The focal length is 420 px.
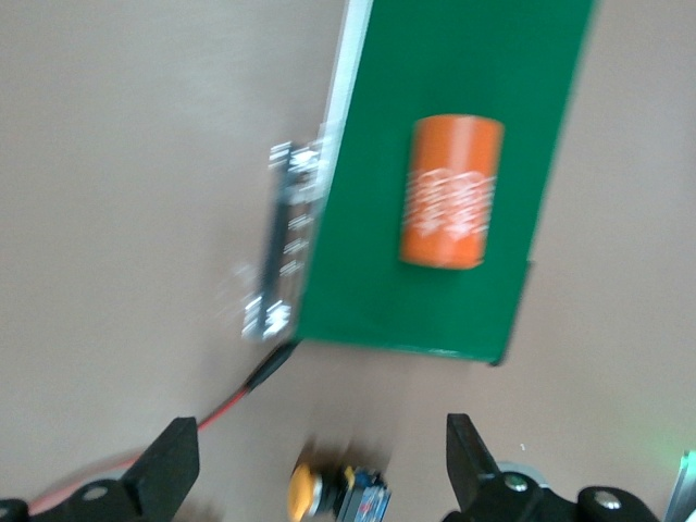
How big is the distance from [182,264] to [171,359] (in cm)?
7.2

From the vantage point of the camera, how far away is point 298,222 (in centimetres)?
26.2

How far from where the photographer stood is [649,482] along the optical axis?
45.0cm

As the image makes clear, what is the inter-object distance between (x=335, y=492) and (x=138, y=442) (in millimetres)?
157

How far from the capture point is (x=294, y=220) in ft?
0.869

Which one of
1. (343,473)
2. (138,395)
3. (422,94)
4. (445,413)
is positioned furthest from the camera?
(445,413)

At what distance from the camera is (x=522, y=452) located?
1.325 ft

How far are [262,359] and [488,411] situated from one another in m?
0.213

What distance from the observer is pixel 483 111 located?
261mm

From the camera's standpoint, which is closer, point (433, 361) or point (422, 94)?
point (422, 94)

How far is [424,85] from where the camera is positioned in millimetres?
251

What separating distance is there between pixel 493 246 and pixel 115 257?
0.258m

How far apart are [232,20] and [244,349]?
0.235 meters

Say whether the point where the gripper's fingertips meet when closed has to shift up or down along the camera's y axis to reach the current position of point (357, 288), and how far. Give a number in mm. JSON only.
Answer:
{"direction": "up", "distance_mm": 48}

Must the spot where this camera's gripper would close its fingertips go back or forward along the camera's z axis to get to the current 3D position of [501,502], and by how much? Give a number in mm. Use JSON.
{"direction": "back", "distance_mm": 67}

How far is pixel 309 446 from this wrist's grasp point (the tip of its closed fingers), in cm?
20.9

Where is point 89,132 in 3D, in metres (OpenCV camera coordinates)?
(-0.173, -0.088, 0.276)

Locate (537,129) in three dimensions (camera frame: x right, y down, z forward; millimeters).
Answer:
(120, -87, 269)

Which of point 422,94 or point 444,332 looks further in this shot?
point 444,332

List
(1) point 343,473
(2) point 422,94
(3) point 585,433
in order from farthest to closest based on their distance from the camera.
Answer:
(3) point 585,433
(1) point 343,473
(2) point 422,94

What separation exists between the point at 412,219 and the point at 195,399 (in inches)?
8.44

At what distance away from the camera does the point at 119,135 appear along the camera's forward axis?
28.0 centimetres

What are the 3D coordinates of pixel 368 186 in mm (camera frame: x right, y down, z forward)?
(10, -48, 255)

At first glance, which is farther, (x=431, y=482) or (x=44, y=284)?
(x=431, y=482)

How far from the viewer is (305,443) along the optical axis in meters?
0.350

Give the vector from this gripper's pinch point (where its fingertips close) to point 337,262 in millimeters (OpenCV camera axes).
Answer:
(2, -64, 95)

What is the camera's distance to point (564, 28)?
26.1 cm
